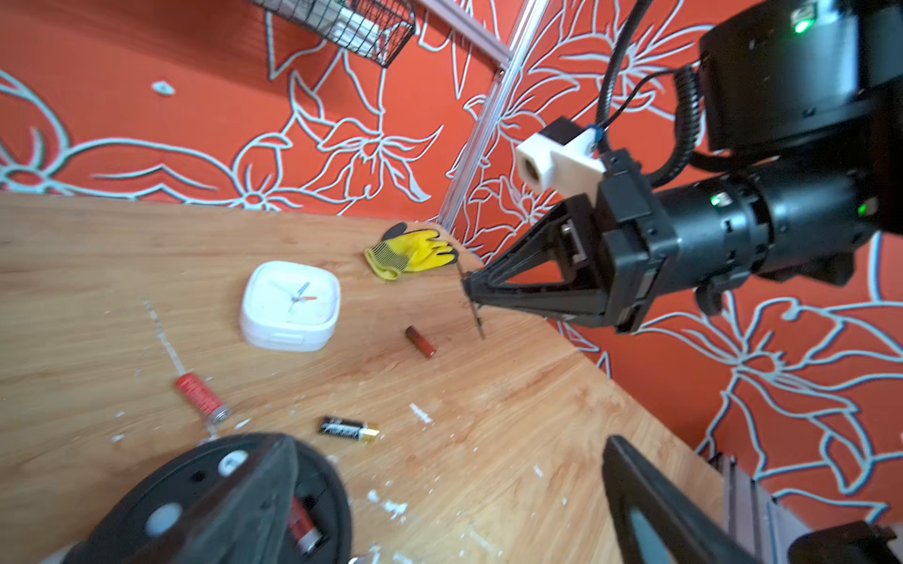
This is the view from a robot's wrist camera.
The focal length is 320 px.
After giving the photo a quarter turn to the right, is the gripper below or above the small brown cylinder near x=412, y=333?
below

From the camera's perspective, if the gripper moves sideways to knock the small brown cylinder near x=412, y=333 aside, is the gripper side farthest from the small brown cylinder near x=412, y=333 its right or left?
right

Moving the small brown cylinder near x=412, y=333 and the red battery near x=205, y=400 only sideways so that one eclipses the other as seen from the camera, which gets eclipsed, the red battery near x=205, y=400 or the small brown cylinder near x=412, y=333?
the small brown cylinder

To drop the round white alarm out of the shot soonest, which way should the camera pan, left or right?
right

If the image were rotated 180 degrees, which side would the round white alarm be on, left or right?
right

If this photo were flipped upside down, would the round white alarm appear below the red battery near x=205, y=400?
yes

